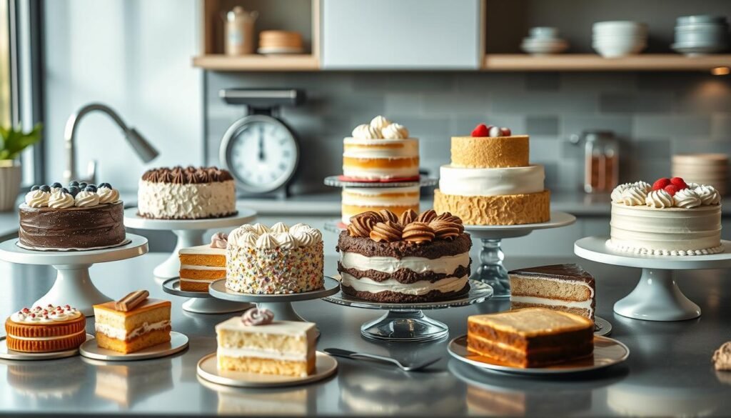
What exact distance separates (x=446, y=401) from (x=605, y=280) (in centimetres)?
112

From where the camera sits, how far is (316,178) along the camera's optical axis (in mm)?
4410

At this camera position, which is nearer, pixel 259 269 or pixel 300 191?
pixel 259 269

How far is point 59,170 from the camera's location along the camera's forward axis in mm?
4500

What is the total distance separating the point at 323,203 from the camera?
3.84 m

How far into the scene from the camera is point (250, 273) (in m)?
1.63

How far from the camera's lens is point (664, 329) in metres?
1.82

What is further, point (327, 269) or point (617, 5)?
point (617, 5)

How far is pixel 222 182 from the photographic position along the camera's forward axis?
248cm

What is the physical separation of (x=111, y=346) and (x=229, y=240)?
11.0 inches

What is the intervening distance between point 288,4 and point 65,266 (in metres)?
2.59

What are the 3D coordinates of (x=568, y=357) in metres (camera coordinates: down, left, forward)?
(0.25, -0.34, 1.50)

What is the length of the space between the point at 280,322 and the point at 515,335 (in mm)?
386

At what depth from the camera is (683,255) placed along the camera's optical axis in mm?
1929

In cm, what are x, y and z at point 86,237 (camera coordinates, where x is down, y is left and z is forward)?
(6, 60, 196)

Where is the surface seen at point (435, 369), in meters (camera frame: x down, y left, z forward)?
(0.27, -0.12, 1.51)

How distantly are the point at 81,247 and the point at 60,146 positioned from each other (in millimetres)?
2715

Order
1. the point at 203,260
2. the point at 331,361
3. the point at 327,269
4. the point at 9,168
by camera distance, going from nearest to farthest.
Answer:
the point at 331,361 < the point at 203,260 < the point at 327,269 < the point at 9,168

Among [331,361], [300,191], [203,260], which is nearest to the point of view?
[331,361]

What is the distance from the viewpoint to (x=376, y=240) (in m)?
1.69

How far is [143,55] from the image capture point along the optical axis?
4367 mm

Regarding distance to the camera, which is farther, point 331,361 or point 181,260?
point 181,260

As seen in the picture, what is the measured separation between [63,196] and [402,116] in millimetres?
2551
